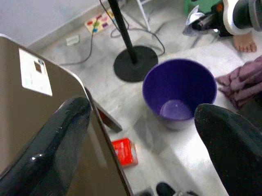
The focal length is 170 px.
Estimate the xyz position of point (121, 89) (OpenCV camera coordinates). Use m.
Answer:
(-0.058, -0.051, 0.989)

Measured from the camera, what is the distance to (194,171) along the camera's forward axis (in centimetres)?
73.8

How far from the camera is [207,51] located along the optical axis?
3.233 feet

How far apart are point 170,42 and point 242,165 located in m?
1.098

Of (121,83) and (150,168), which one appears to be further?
(121,83)

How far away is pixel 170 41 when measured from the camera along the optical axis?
1076 millimetres

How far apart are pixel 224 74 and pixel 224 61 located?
0.282ft

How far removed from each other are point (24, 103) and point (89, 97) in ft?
0.845

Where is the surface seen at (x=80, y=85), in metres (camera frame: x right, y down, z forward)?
(-0.128, -0.033, 0.421)

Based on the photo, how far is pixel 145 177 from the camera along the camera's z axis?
767mm

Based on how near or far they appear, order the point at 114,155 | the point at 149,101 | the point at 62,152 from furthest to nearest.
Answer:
the point at 149,101, the point at 114,155, the point at 62,152

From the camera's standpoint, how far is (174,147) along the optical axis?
31.17 inches

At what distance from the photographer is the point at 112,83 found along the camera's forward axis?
1.021 metres

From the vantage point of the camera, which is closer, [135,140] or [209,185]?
[209,185]

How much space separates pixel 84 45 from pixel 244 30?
111.8 cm

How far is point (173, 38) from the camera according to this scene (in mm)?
1076

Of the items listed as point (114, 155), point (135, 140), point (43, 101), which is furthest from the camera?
point (135, 140)

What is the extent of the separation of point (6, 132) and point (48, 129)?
6.47 inches

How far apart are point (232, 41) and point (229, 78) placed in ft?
0.916

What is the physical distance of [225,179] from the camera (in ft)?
0.244

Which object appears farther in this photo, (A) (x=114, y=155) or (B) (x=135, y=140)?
(B) (x=135, y=140)

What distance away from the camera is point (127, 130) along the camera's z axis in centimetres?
87.3

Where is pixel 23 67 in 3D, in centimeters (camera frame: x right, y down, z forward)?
(-17.7, -5.1, 27.3)
